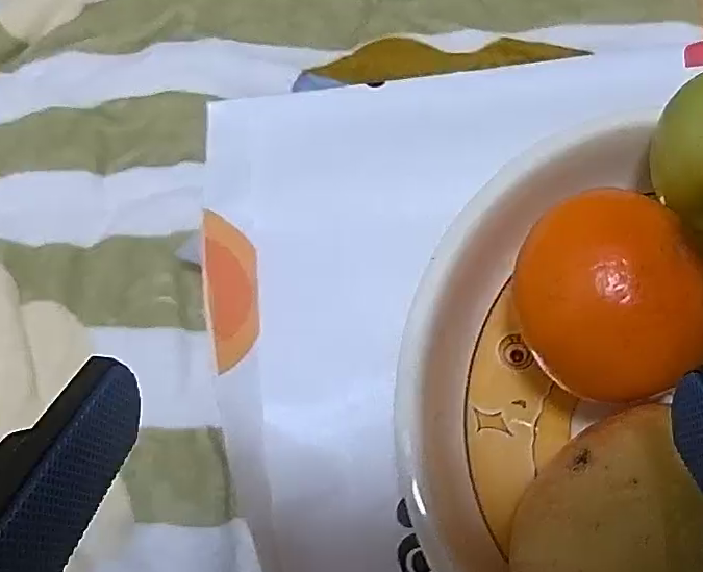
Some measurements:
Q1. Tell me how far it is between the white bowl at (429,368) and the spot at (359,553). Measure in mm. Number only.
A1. 60

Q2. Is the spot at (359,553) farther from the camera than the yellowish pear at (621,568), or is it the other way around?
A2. spot at (359,553)

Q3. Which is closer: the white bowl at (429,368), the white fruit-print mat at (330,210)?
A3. white bowl

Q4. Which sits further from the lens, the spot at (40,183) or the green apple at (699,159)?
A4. spot at (40,183)

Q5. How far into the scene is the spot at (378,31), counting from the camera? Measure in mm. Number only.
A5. 525

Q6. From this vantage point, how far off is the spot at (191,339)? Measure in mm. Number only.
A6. 429

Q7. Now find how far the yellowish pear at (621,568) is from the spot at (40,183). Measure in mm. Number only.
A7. 507

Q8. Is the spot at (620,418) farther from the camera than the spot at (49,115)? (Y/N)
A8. N

